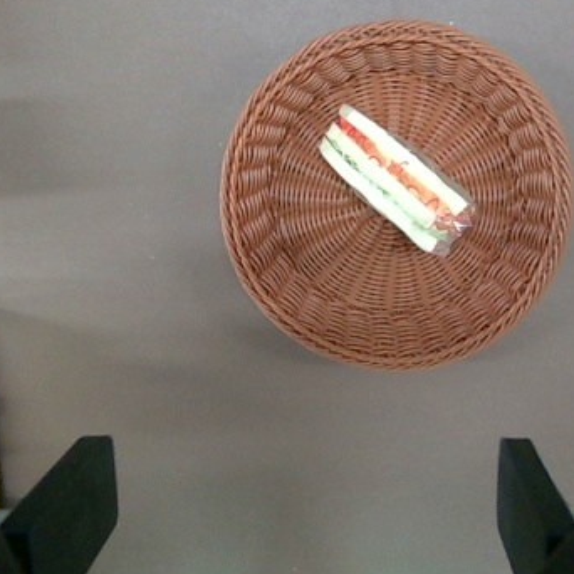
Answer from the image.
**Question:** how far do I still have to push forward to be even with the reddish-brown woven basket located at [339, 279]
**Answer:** around 431 mm

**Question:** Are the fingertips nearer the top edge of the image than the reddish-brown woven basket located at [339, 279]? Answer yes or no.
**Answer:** no

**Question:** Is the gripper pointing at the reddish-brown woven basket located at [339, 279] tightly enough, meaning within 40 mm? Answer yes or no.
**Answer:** no

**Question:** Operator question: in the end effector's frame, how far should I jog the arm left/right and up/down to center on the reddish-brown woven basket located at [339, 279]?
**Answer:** left 4 mm, down 57 mm

